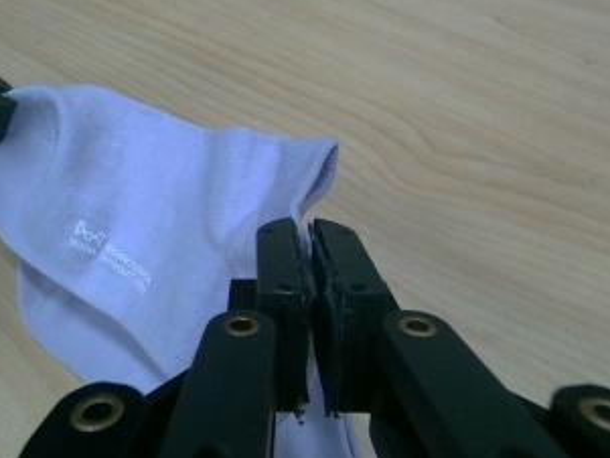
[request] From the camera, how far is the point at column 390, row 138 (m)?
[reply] 0.233
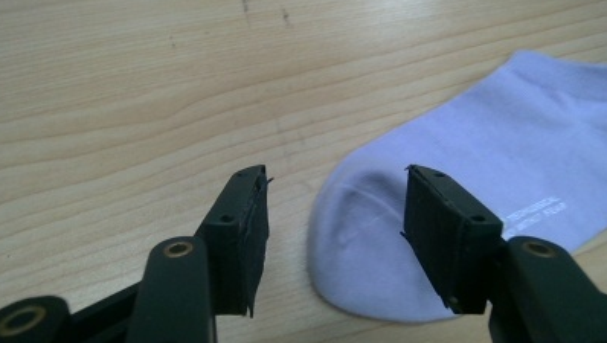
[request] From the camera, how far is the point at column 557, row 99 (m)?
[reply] 0.167
